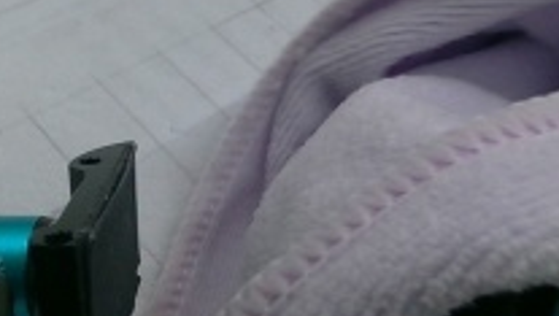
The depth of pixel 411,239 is 6.9 cm.
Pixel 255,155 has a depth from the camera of 10.6 cm.
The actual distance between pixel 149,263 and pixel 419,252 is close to 5.0 cm.
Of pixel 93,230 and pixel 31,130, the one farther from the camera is pixel 31,130.
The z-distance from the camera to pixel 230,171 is 10.5 cm.
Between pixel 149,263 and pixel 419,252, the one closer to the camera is pixel 419,252.
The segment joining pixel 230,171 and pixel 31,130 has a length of 5.3 cm.
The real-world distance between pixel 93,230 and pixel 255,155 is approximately 4.1 cm.
